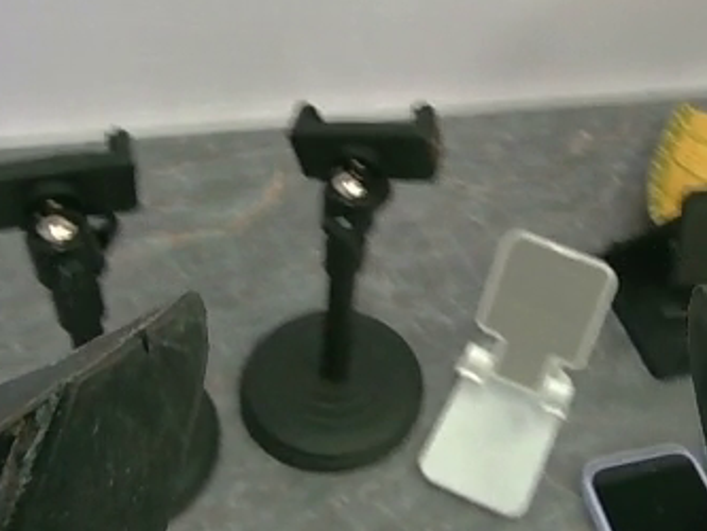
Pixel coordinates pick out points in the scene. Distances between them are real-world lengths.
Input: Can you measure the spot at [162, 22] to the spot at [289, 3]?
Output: about 9.8 cm
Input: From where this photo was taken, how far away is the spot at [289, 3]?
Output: about 65.8 cm
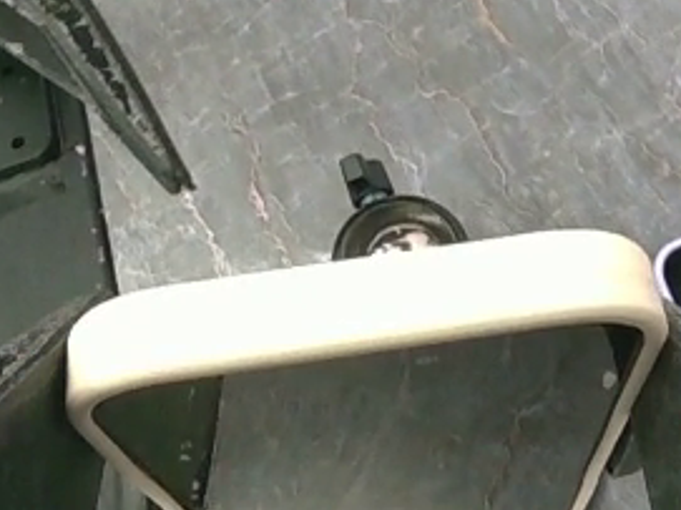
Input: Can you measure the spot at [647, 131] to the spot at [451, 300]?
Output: about 29.5 cm
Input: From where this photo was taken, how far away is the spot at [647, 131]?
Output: about 38.0 cm
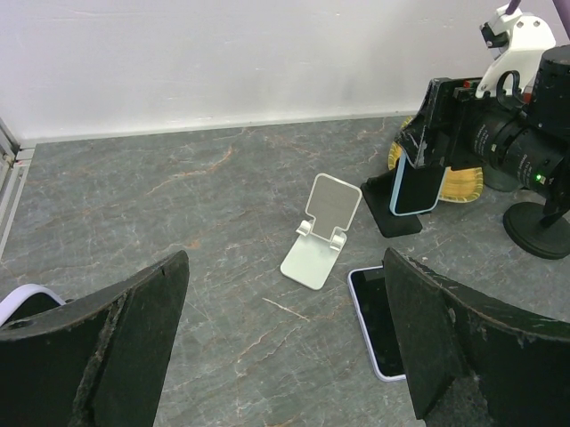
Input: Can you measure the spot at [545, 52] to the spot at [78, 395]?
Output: about 34.8 cm
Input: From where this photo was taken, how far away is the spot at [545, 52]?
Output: about 26.5 cm
